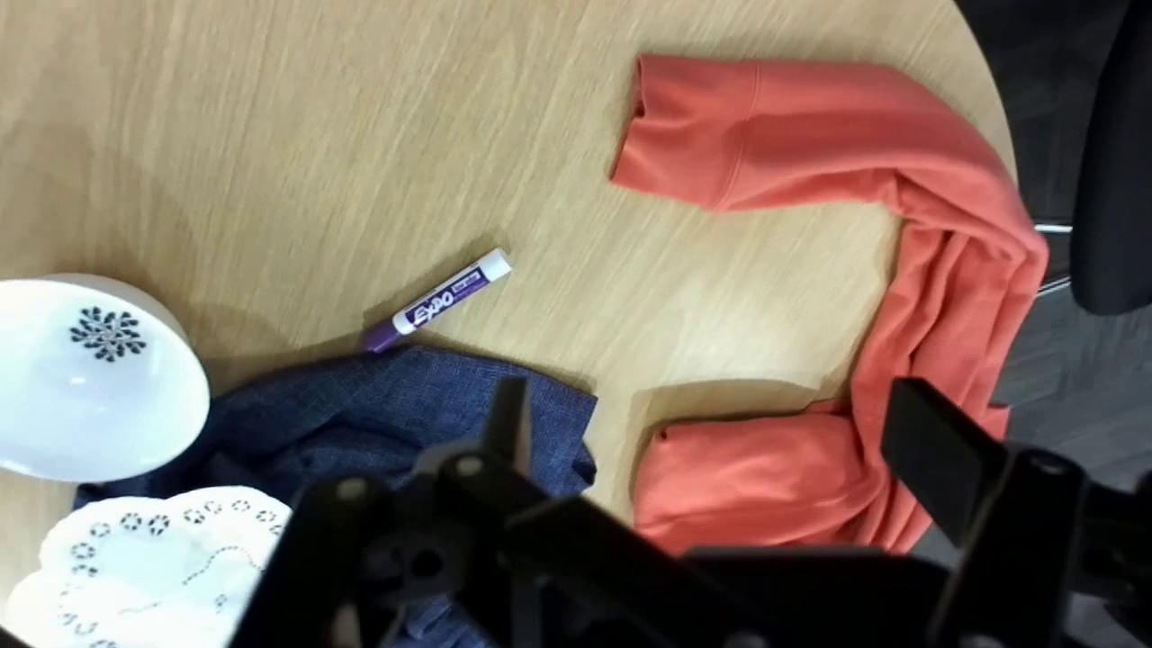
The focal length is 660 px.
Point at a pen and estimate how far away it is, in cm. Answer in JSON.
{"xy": [436, 301], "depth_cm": 44.7}
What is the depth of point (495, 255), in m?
0.45
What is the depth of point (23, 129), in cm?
36.5
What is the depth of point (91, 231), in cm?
39.9
